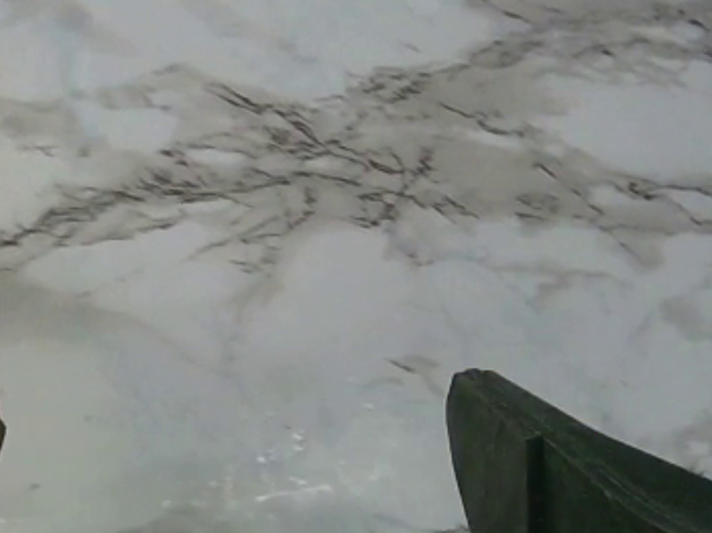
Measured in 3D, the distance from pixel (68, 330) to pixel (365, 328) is 4 in.
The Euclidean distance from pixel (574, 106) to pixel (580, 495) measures 9 in.
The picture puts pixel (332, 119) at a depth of 11 in.
